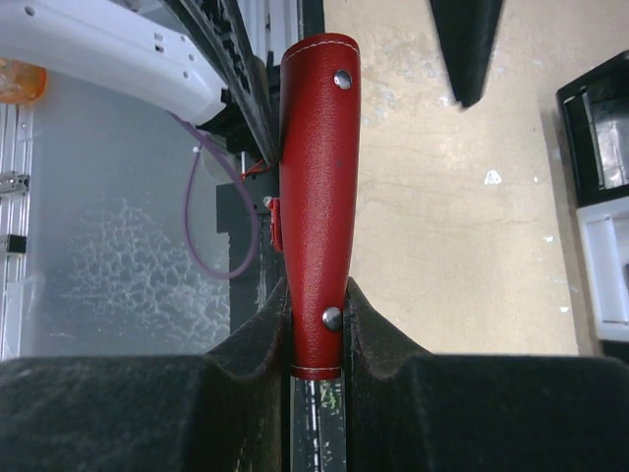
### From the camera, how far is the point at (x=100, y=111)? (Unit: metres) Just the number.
0.626

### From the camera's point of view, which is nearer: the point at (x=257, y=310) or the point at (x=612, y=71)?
point at (x=612, y=71)

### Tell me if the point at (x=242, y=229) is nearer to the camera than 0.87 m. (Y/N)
Y.

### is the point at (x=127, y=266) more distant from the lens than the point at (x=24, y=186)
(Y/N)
N.

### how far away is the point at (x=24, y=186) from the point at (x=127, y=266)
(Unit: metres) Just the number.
0.278

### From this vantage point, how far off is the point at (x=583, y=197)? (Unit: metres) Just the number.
0.356

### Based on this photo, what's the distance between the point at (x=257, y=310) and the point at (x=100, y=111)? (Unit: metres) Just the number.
0.433

